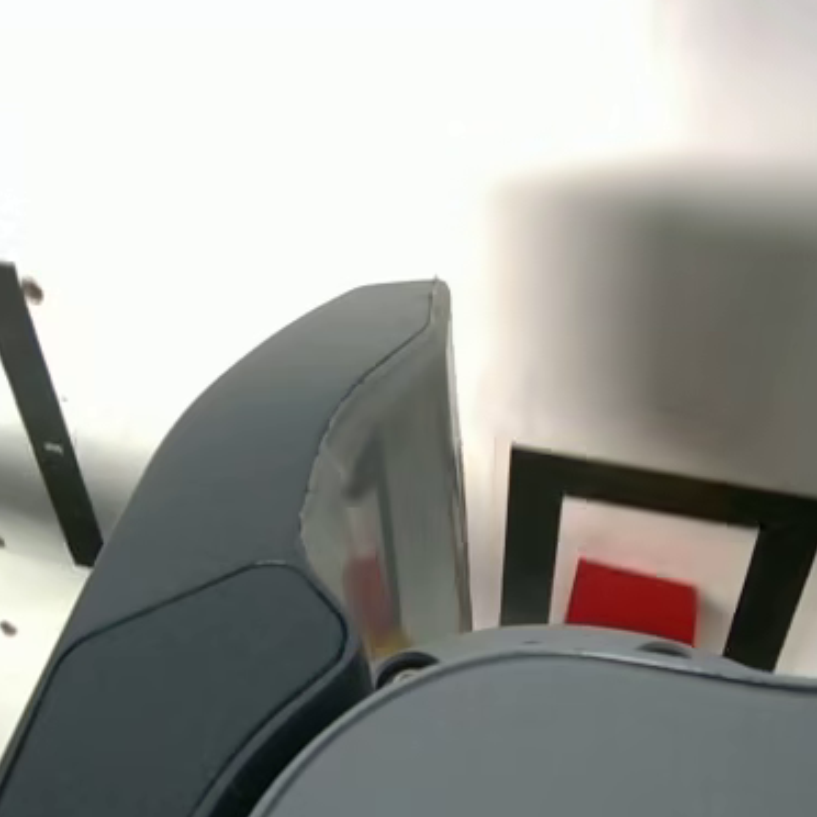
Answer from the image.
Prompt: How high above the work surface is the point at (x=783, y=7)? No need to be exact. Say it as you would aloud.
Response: Zero millimetres.

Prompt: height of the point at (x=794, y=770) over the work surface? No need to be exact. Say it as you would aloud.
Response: One hundred seventy-six millimetres.

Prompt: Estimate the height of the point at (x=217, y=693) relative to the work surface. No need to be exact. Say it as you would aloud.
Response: One hundred seventy-six millimetres.

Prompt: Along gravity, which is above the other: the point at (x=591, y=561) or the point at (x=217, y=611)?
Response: The point at (x=217, y=611).

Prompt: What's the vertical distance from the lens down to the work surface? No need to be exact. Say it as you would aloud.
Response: Two hundred eleven millimetres.

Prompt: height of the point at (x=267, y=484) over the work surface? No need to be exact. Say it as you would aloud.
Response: One hundred fifty-four millimetres.

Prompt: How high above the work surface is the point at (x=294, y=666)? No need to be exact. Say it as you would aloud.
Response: One hundred seventy-three millimetres.

